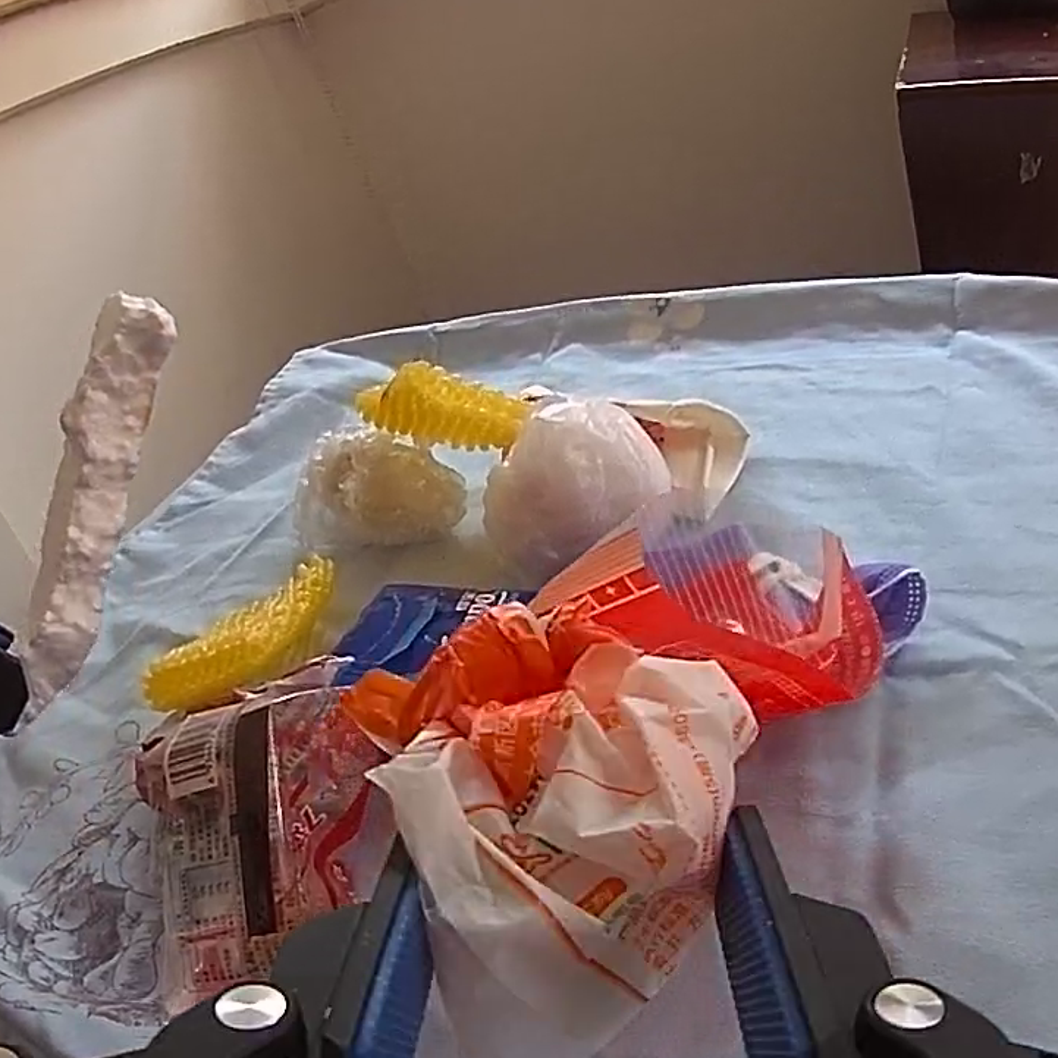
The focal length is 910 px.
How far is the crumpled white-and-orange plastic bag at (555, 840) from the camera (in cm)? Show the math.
True size ≈ 4.1 cm
Opposite edges: (425, 882), (732, 784)
Size in pixels = √((732 - 425)² + (882 - 784)²) = 322 px
Depth = focal length × true size / size in pixels = 910 × 4.1 / 322 = 11.6 cm
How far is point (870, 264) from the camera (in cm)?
132.1
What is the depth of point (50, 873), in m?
0.267
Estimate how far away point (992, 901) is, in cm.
17.2
